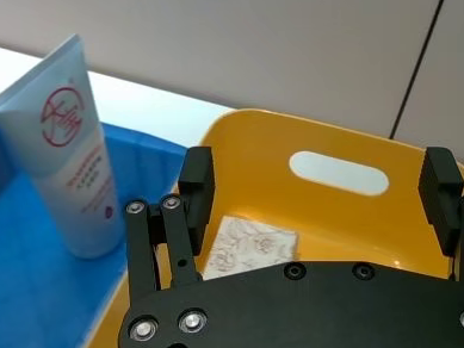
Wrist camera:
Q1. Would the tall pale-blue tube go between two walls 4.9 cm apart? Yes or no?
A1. no

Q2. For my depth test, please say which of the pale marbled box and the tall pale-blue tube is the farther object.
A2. the pale marbled box

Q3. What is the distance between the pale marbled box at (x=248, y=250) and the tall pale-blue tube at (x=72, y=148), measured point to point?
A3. ~15.5 cm

